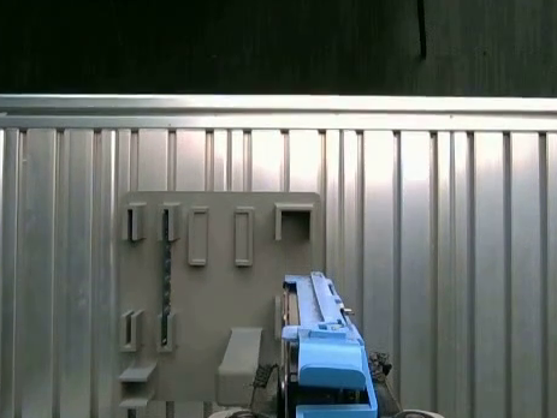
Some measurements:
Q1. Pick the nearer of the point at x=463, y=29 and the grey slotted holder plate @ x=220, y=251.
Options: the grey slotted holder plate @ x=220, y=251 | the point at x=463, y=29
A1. the grey slotted holder plate @ x=220, y=251

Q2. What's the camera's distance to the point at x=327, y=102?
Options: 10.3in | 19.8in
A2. 19.8in

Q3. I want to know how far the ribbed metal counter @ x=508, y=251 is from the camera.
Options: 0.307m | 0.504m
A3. 0.504m

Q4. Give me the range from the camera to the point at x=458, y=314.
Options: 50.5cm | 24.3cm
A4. 50.5cm

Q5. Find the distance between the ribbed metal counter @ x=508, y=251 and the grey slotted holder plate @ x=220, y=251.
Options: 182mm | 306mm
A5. 306mm

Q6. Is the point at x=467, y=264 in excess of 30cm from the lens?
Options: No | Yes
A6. Yes

